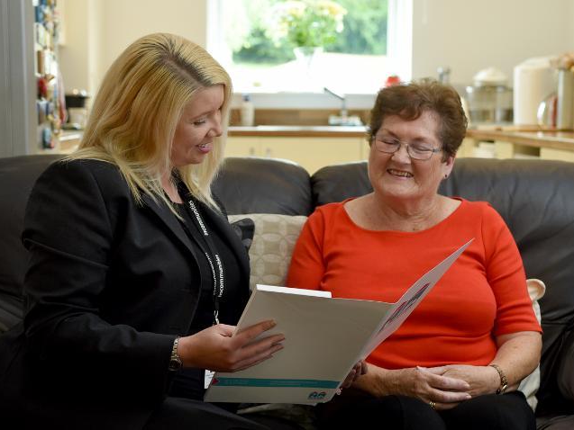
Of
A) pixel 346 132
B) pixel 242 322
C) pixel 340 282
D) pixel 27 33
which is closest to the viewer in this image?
pixel 242 322

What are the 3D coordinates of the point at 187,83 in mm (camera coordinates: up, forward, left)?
(240, 1600, 180)

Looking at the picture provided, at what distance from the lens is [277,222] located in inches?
85.0

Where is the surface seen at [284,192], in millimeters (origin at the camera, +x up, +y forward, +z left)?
(58, 2293, 7)

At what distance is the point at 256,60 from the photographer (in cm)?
637

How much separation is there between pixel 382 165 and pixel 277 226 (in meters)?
0.33

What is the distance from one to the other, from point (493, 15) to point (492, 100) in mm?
633

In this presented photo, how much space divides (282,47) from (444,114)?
4.49 m

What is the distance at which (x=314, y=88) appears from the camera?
6.29 meters

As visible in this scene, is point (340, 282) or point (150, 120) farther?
point (340, 282)

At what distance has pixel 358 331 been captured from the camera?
149cm

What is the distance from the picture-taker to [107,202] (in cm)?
153

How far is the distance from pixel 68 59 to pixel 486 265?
4.14 meters

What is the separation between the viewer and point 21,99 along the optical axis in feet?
9.38

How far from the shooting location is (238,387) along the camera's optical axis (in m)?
1.60

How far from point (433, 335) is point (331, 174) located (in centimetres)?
63

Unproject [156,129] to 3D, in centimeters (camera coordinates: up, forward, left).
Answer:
(16, 159, 24)

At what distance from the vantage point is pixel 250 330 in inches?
54.5

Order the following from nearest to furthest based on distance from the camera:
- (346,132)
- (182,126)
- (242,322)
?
1. (242,322)
2. (182,126)
3. (346,132)

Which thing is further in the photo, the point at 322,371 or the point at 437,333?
the point at 437,333

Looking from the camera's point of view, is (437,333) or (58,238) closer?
(58,238)

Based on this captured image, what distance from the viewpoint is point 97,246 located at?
1.49 metres

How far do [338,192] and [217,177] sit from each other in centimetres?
32
